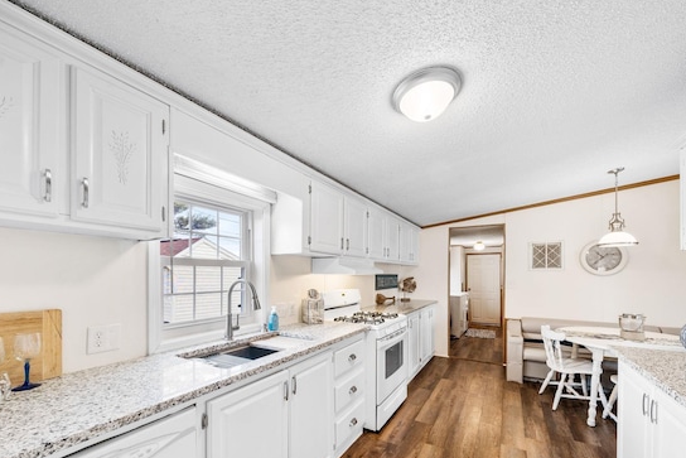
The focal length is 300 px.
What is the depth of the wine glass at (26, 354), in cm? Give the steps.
Edges: (27, 332), (26, 390)
Real size ≈ 21.7 cm
Apparent size = sqrt((27 - 26)^2 + (390 - 332)^2) = 58 px
Distance from the camera = focal length * real size / apparent size = 300 * 21.7 / 58 = 112.2 cm
